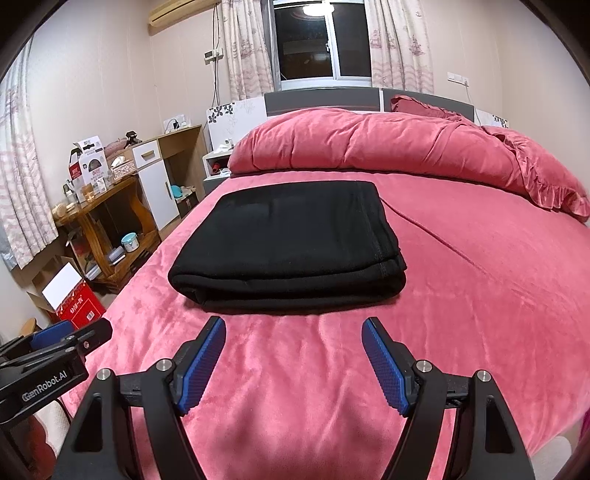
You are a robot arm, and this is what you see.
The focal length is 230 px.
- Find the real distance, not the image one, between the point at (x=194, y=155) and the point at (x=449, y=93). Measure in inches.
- The distance of the point at (x=194, y=155) from the point at (x=449, y=93) is about 102.3 inches.
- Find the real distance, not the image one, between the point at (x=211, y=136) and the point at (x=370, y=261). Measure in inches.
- The distance of the point at (x=211, y=136) from the point at (x=370, y=261) is about 81.7 inches.
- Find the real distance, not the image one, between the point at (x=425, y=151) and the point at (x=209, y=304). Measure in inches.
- The distance of the point at (x=425, y=151) from the point at (x=209, y=304) is about 28.5 inches.
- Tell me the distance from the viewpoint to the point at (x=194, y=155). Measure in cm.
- Measured from the camera, the point at (x=194, y=155) is 201.2 centimeters away.
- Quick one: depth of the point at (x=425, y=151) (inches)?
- Looking through the camera, the point at (x=425, y=151) is about 22.6 inches away.
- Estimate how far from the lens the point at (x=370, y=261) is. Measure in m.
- In this image, the depth of the point at (x=370, y=261) is roughly 0.232 meters.
